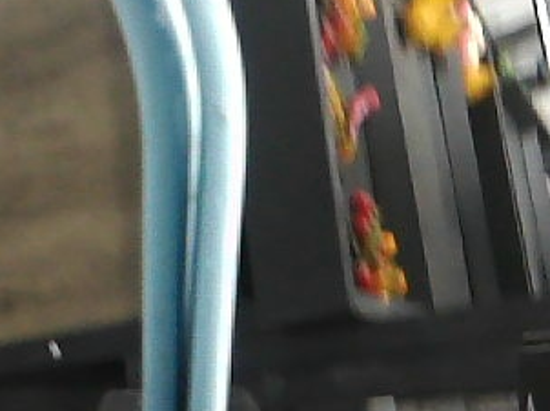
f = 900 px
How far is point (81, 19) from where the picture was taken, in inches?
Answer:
About 46.4 inches
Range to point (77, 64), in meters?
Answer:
About 1.174 meters
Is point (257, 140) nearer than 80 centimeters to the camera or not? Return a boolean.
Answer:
False
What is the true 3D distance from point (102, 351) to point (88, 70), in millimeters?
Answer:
About 369 millimeters
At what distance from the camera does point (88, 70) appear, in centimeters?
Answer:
About 116.5 centimeters
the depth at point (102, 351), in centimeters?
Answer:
About 109.6 centimeters
